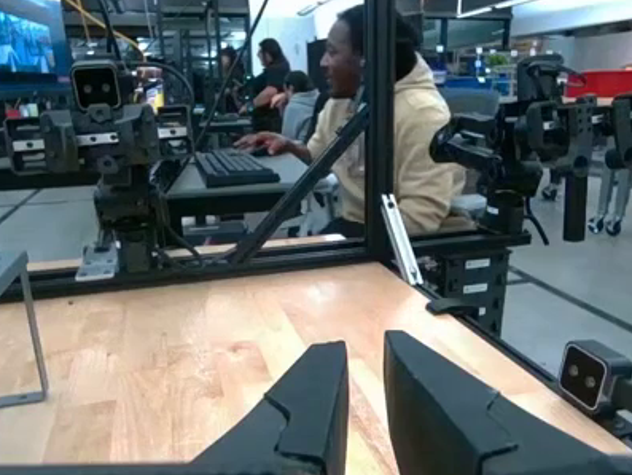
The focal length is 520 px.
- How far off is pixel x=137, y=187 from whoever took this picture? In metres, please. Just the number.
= 0.685
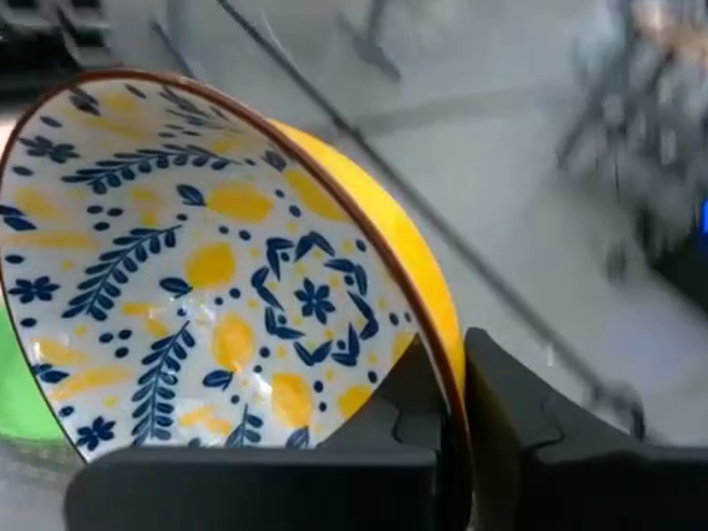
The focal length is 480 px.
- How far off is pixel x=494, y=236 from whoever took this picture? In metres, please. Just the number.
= 2.356
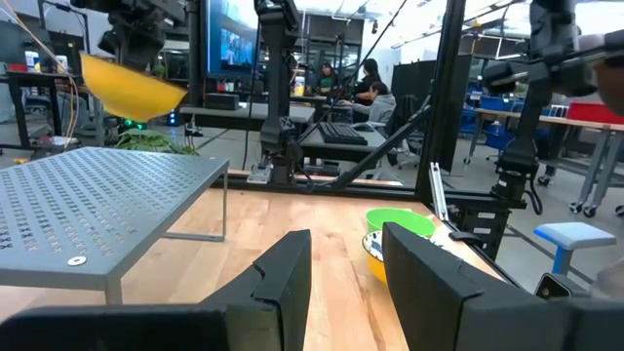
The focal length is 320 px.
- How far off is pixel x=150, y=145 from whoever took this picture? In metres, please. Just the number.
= 0.660
